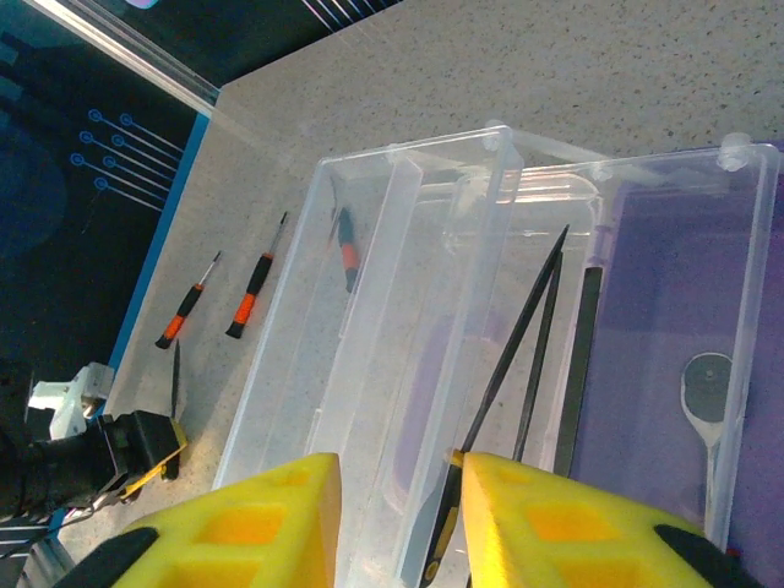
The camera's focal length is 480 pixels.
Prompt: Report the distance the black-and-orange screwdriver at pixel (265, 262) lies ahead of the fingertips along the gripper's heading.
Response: The black-and-orange screwdriver at pixel (265, 262) lies ahead of the gripper tips, along the gripper axis, by 40.3 cm.

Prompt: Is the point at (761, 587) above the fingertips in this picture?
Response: No.

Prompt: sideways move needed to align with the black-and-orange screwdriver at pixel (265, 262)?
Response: In the left-right direction, the black-and-orange screwdriver at pixel (265, 262) is displaced from the claw by 13.9 cm to the left.

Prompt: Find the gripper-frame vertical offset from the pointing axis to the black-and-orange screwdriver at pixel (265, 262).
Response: For the arm to point straight at the black-and-orange screwdriver at pixel (265, 262), its up/down shift in the gripper frame is 11.8 cm down.

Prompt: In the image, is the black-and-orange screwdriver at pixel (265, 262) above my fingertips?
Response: Yes.

